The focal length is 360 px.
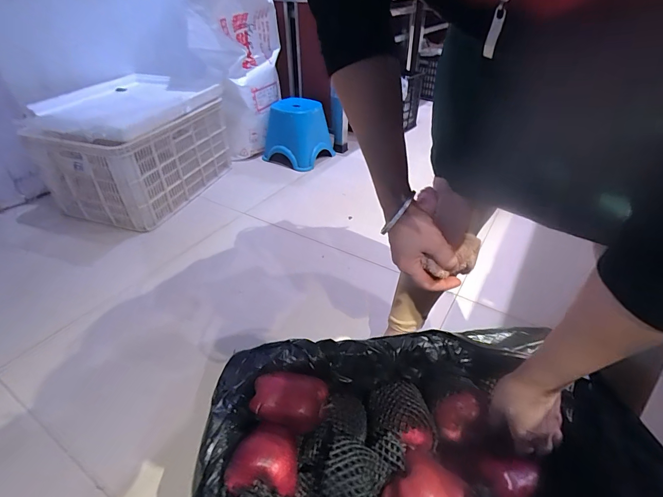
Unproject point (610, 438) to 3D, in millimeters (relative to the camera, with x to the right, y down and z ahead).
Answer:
(320, 218, 415)

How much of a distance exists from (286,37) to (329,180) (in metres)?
0.62

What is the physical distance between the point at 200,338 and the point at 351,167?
1099 millimetres

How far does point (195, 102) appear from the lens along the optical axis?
125.6 cm

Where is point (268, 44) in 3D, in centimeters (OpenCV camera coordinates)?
(-26.1, -84.8, 149.5)

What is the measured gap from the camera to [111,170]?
3.567 feet

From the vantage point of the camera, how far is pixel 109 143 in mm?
985

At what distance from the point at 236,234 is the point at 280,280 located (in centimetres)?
27.7

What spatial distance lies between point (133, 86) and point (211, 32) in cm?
35.8

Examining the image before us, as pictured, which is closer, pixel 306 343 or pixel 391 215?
pixel 391 215

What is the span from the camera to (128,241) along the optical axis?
4.003 feet

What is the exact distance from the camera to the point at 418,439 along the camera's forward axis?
493 millimetres

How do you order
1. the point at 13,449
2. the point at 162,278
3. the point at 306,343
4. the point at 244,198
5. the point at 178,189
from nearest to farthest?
1. the point at 306,343
2. the point at 13,449
3. the point at 162,278
4. the point at 178,189
5. the point at 244,198

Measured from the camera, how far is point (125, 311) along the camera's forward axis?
905mm

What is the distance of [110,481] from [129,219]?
0.81 metres

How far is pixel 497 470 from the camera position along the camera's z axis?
17.89 inches

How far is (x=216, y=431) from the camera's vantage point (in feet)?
1.35

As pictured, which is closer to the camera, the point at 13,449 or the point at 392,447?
the point at 392,447

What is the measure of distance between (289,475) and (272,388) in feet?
0.33

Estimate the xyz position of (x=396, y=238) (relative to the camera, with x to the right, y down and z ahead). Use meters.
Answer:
(0.078, -0.012, 0.432)

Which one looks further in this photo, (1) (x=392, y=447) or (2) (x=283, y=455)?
(1) (x=392, y=447)

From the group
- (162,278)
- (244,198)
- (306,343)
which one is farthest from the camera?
(244,198)

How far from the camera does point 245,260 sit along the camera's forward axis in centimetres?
109.5
